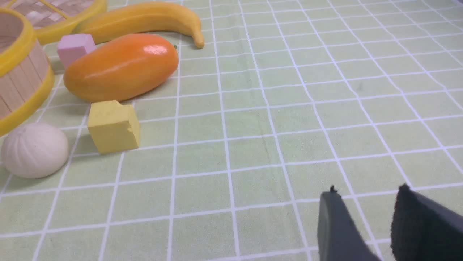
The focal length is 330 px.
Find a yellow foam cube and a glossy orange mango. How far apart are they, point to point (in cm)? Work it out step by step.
Yellow foam cube: at (114, 126), depth: about 29.1 cm
Glossy orange mango: at (120, 66), depth: about 34.3 cm
Offset across the image: about 6.5 cm
Depth offset = 34.3 - 29.1 = 5.2 cm
Straight-line distance = sqrt(offset across the image^2 + depth offset^2) = sqrt(6.5^2 + 5.2^2) = 8.3 cm
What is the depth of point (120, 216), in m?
0.258
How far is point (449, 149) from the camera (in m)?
0.293
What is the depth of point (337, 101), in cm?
34.9
